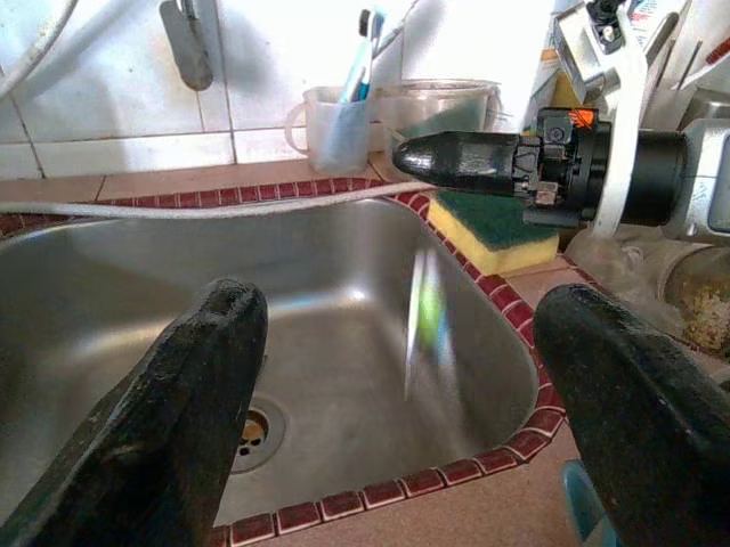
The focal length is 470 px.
Prompt: how far between the sponge at (492, 228) and the surface at (439, 495)
Response: 22.4 cm

Prompt: how far between the surface at (191, 218) and the surface at (54, 282)
Response: 14.0 cm

Prompt: how far between the surface at (375, 129) and the surface at (537, 326)
Response: 41.3 cm

Prompt: how far between the surface at (6, 384) and the surface at (343, 339)
Response: 31.3 cm

